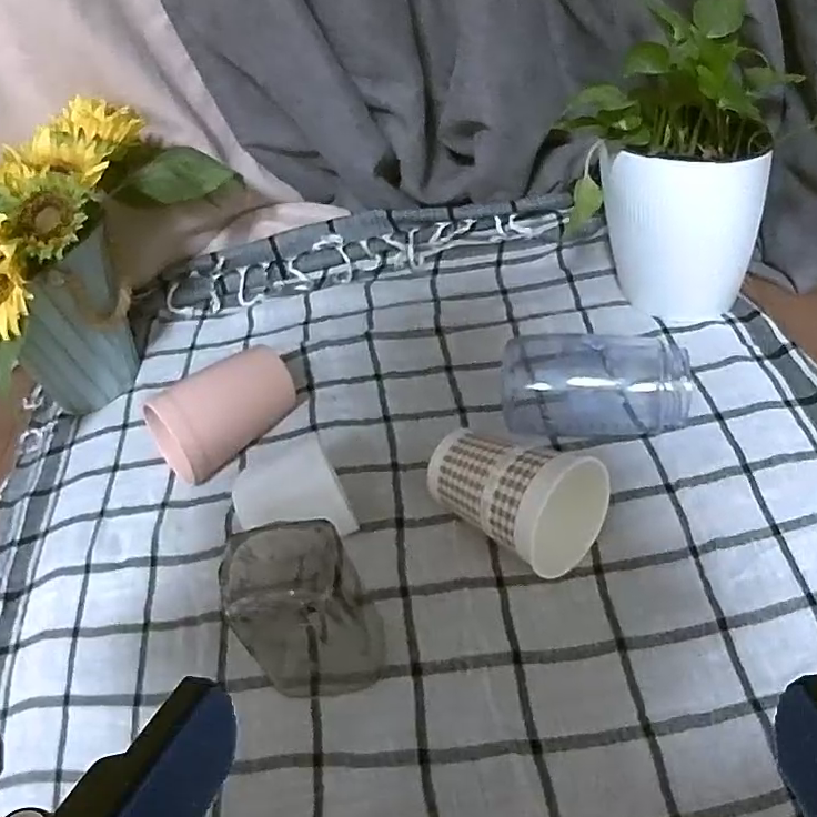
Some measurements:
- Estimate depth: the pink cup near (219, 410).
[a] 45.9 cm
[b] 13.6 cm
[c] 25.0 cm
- [a]
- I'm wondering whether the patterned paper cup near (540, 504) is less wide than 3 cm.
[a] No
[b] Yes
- [a]
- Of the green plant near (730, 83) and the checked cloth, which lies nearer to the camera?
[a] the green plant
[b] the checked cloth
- [b]
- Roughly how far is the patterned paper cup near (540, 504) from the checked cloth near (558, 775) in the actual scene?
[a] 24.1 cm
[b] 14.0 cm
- [b]
